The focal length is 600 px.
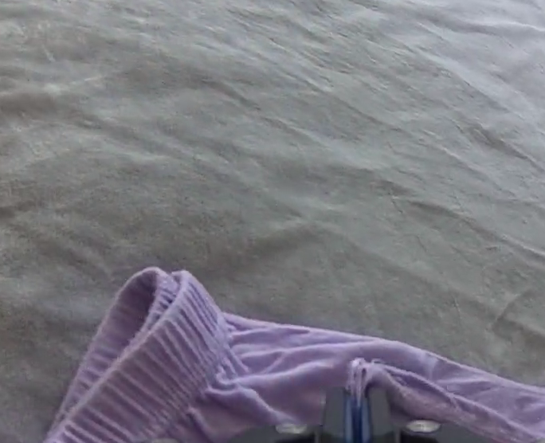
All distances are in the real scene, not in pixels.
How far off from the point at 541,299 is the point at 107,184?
237 millimetres

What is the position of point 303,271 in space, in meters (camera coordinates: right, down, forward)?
(0.013, 0.020, 0.243)

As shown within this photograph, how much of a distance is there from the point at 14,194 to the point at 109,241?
40 mm

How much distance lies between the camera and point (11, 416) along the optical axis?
0.16 meters

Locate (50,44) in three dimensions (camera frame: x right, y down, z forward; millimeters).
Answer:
(-107, -84, 262)

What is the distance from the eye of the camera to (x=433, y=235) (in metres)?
0.30

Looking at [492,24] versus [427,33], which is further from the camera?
[492,24]

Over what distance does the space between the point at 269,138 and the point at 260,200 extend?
0.04 meters

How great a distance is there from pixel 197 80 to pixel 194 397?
0.18 meters

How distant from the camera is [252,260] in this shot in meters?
0.23

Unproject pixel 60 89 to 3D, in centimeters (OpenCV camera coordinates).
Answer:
(-9.4, -5.8, 24.7)

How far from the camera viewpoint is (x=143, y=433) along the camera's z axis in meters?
0.15

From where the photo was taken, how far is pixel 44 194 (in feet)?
0.69

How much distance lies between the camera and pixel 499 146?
0.41 meters

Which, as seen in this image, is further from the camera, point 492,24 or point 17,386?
point 492,24

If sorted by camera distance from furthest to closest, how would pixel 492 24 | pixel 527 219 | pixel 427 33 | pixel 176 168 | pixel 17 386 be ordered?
pixel 492 24 → pixel 427 33 → pixel 527 219 → pixel 176 168 → pixel 17 386

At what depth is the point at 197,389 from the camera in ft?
0.55

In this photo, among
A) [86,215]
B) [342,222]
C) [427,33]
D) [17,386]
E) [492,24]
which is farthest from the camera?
[492,24]

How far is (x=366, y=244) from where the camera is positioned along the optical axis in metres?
0.27

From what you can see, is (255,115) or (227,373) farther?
(255,115)

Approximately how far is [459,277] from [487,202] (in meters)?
0.08

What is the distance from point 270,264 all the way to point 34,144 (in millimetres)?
106

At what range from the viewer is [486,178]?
368 millimetres
